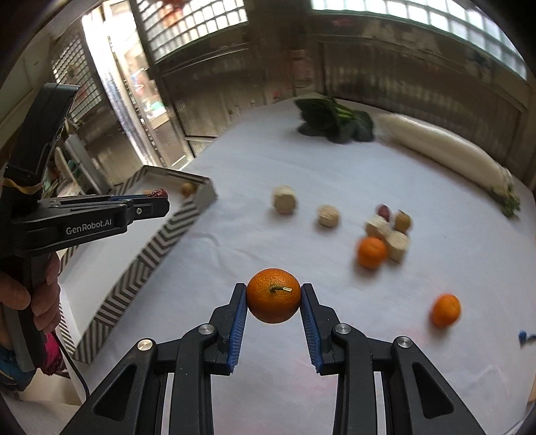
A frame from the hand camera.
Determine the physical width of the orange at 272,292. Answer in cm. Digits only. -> 3.0
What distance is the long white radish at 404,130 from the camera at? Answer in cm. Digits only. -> 28.3
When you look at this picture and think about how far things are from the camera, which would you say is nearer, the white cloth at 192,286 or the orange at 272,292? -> orange
